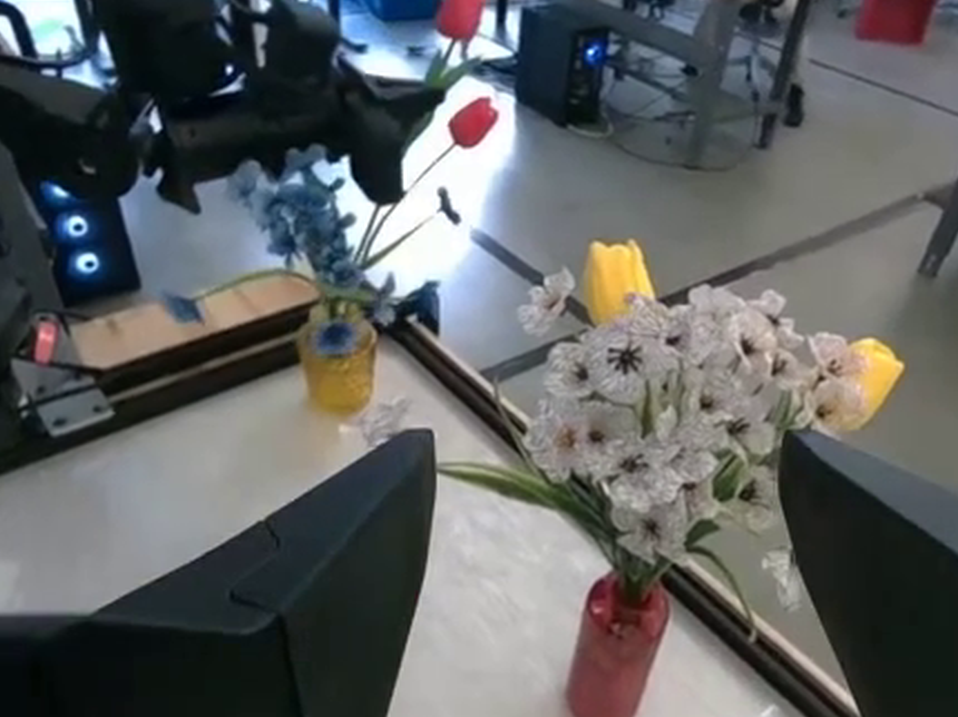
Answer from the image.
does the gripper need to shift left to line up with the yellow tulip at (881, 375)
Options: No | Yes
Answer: No
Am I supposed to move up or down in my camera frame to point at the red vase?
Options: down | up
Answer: down
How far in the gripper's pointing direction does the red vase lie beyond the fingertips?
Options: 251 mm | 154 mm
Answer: 251 mm
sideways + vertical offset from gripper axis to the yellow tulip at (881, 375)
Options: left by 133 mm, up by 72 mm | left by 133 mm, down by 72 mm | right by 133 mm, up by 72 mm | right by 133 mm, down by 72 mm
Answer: right by 133 mm, down by 72 mm
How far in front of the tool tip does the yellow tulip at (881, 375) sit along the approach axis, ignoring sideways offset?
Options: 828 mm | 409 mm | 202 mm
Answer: 202 mm
